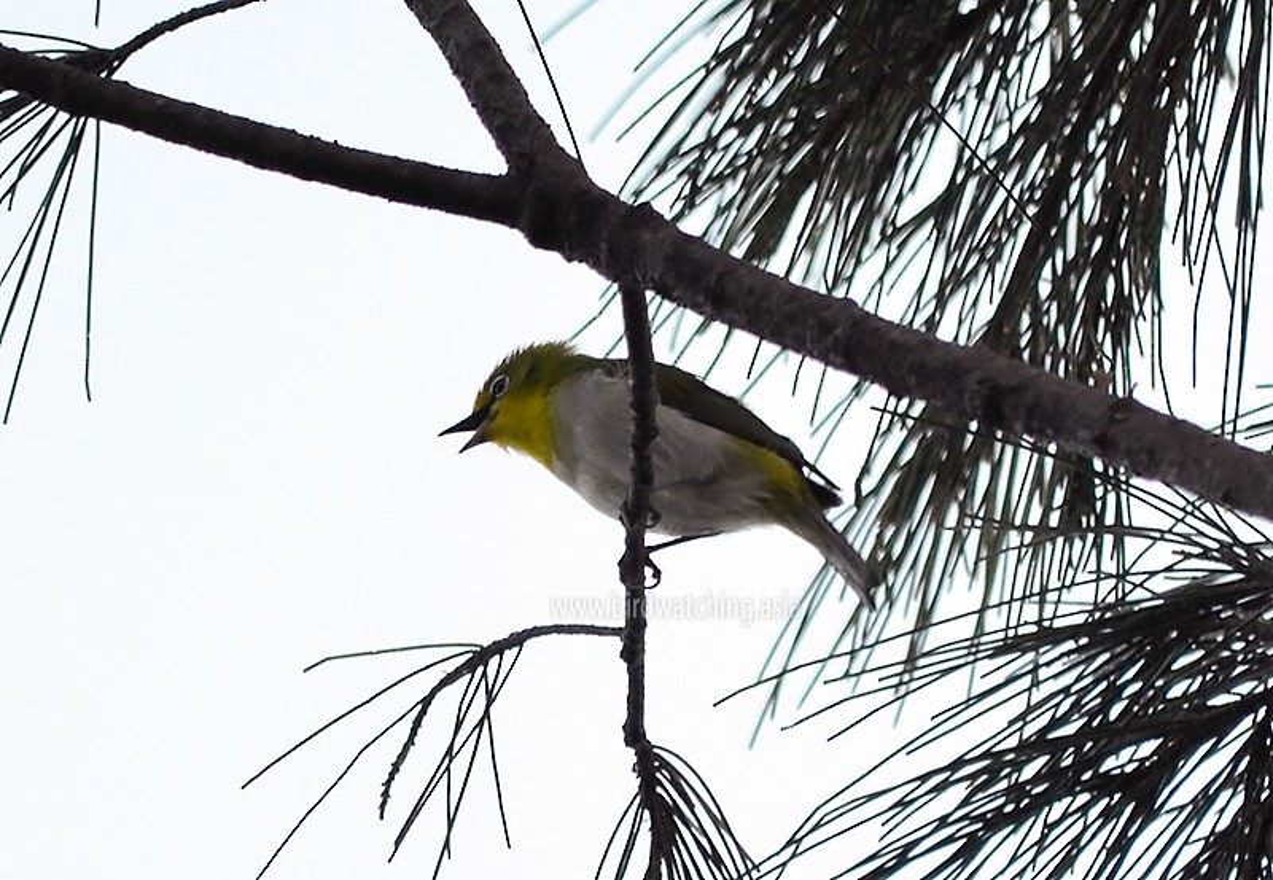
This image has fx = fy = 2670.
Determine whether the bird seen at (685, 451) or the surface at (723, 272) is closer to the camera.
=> the surface at (723, 272)
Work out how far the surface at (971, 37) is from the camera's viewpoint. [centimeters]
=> roughly 49 cm
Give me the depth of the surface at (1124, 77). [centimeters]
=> roughly 47 cm
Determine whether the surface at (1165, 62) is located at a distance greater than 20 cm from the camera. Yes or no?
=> yes
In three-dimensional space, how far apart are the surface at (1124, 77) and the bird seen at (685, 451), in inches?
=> roughly 8 in
